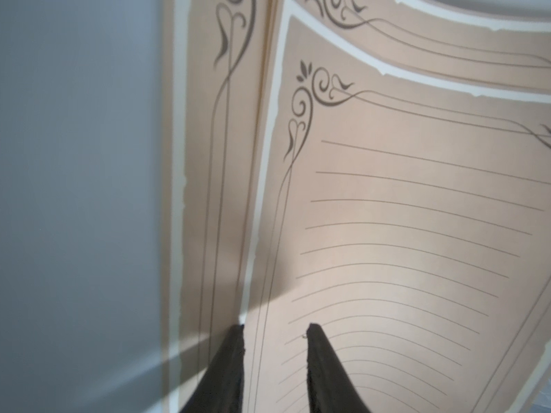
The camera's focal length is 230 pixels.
Q: What is the distance between the camera and the spot at x=477, y=258?
A: 126 mm
Q: Compute the depth of the spot at x=375, y=377 in camera coordinates.
A: 157 mm
Q: What's the camera's distance to the spot at x=41, y=110?
A: 45 mm
Q: Depth-wise, the spot at x=475, y=356 or the spot at x=381, y=53: which comes first?
A: the spot at x=381, y=53
Q: What is the depth separation between the spot at x=260, y=215 and the spot at x=455, y=228, the farther of the two?
A: 42 mm
